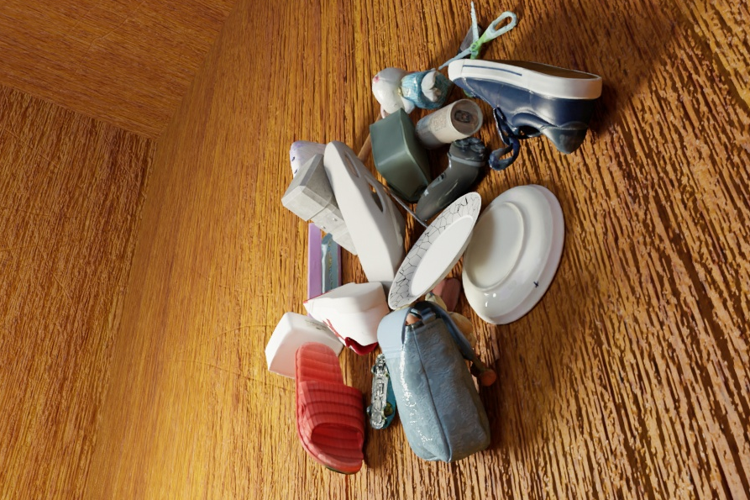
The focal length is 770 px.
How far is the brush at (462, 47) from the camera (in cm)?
124.3
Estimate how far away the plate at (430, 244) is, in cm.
102.1
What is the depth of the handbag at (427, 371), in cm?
91.0
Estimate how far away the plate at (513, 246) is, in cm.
95.5
